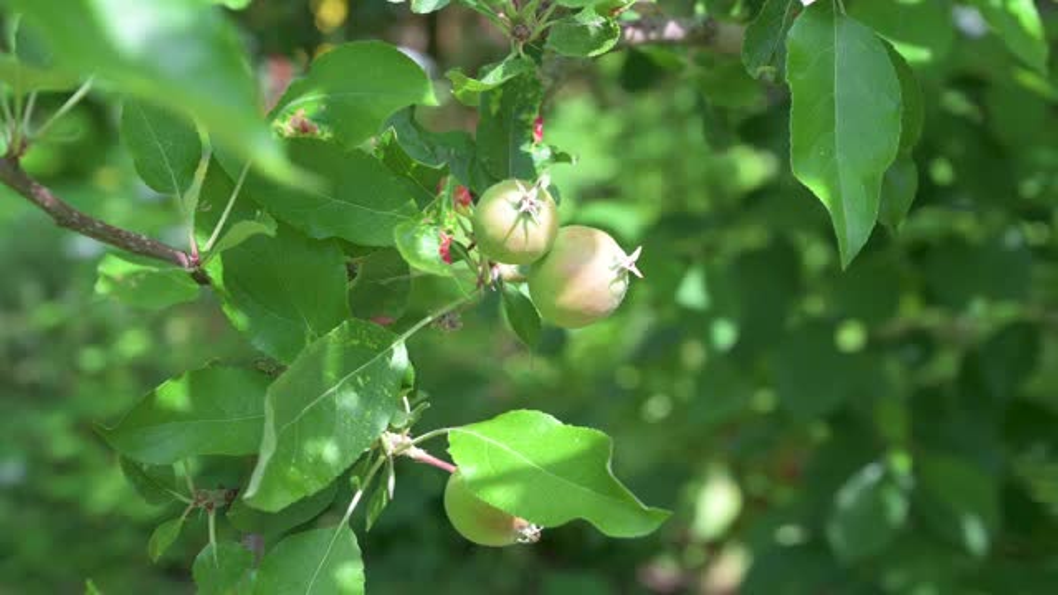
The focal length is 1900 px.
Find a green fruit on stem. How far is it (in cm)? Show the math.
Location: (581, 276)
Edges: (541, 314), (617, 245)
Span in the image = √((617 − 541)² + (314 − 245)²) = 103 px
Physical span ≈ 3.0 cm
Distance from the camera = focal length × physical span ÷ span in the image = 1900 × 3.0 ÷ 103 = 55.3 cm
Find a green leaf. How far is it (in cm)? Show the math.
Location: (549, 473)
Edges: (448, 433), (663, 521)
Span in the image = √((663 − 448)² + (521 − 433)²) = 232 px
Physical span ≈ 6.8 cm
Distance from the camera = focal length × physical span ÷ span in the image = 1900 × 6.8 ÷ 232 = 55.7 cm
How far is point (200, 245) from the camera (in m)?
0.575
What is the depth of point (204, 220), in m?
0.576
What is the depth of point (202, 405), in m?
0.563
